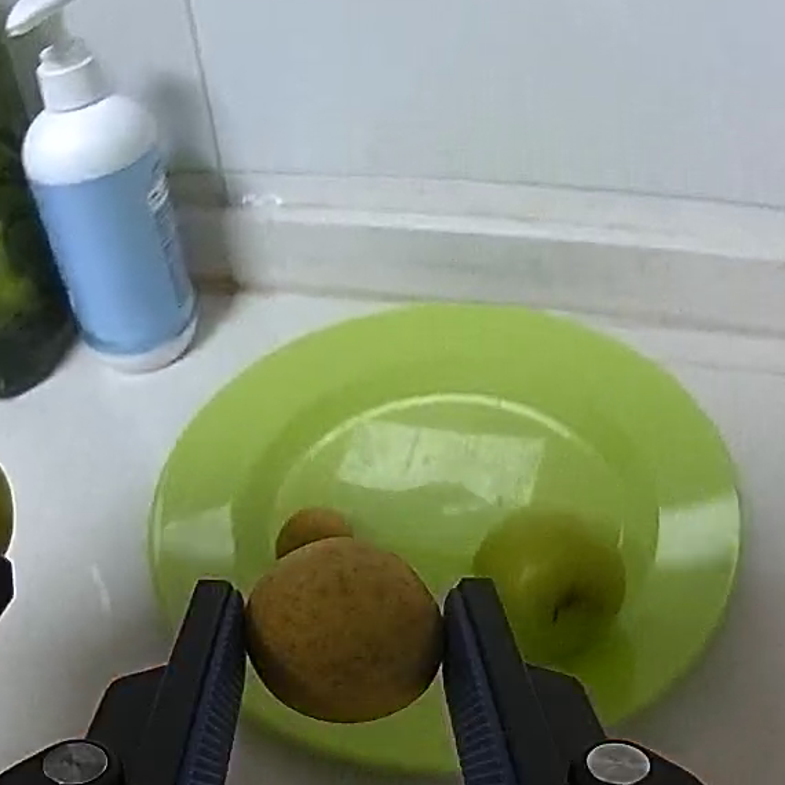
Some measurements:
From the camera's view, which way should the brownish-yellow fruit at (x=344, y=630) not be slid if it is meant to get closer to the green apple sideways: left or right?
left
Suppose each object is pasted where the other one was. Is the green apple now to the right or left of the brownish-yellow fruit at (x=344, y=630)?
left
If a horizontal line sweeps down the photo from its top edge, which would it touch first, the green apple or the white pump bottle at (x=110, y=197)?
the white pump bottle
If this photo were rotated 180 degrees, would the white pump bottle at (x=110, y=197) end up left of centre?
no
